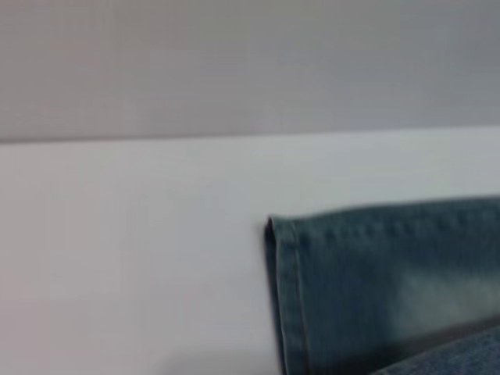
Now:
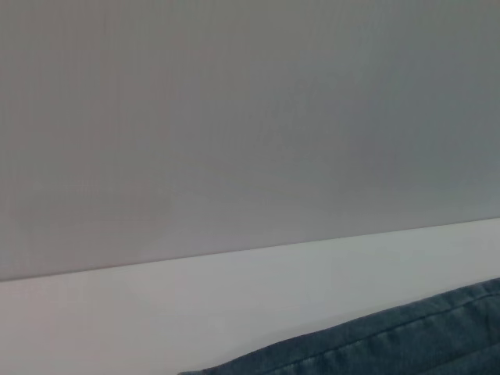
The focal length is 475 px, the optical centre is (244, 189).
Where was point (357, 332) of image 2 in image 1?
[427, 211]
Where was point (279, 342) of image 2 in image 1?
[357, 210]
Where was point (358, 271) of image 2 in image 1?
[437, 164]
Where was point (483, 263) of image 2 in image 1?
out of view
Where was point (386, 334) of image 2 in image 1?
[453, 215]
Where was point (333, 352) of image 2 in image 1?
[401, 222]
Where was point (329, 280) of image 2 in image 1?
[408, 169]
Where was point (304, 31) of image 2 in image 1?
out of view
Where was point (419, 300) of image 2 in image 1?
[491, 192]
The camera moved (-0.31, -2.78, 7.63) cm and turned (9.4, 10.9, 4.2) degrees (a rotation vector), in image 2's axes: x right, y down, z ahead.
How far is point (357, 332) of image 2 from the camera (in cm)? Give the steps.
In image 1: (427, 211)
Lens distortion: small
Without the rotation = (427, 211) rotated by (-9.4, -10.9, -4.2) degrees = (335, 277)
Disparity in y = 277 − 332 = -55 px
Pixels from centre = 277 − 189 = 88 px
Depth = (focal length × move down − pixels from centre × move ahead) / disparity = (475 × (-2.78) − 88 × 7.63) / (-55) = (-1320.5 − 671.44) / (-55) = -1991.94 / (-55) = 36.2 cm
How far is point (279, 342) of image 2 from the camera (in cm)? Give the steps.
In image 1: (357, 210)
Lens distortion: small
Without the rotation = (357, 210) rotated by (-9.4, -10.9, -4.2) degrees = (270, 283)
Disparity in y = 283 − 342 = -59 px
Pixels from centre = 283 − 189 = 94 px
Depth = (focal length × move down − pixels from centre × move ahead) / disparity = (475 × (-2.78) − 94 × 7.63) / (-59) = (-1320.5 − 717.22) / (-59) = -2037.72 / (-59) = 34.5 cm
